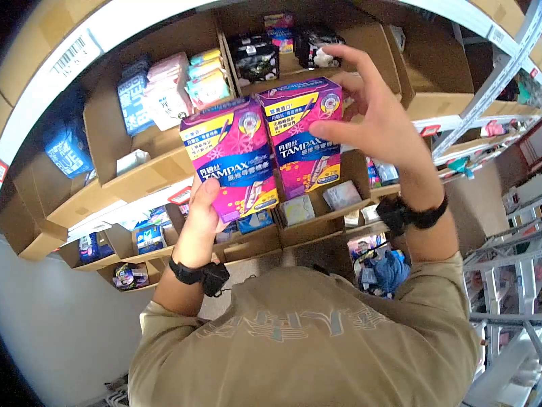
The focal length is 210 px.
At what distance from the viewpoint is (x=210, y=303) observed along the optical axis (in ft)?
4.859

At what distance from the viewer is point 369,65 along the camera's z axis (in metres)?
0.157

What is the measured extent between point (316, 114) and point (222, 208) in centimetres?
15.5

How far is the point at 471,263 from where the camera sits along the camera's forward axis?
1304mm

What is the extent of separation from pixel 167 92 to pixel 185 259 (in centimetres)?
34.1

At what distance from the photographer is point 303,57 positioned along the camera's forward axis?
1.506 feet

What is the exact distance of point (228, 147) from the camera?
0.199m

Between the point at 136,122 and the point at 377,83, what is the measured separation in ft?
1.741

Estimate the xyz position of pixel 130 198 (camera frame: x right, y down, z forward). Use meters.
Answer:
(-0.312, -0.010, 0.386)

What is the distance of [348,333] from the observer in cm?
21.3

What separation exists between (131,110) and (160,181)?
234 millimetres

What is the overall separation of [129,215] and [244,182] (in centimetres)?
65.3

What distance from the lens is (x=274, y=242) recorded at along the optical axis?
94.0cm

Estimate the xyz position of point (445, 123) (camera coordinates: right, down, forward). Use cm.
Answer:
(51.4, -24.2, 42.4)

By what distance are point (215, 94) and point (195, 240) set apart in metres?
0.349

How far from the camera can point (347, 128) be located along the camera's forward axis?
0.594 feet

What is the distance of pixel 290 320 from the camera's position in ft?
0.878

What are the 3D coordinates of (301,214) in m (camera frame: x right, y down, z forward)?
(0.097, 0.036, 0.656)
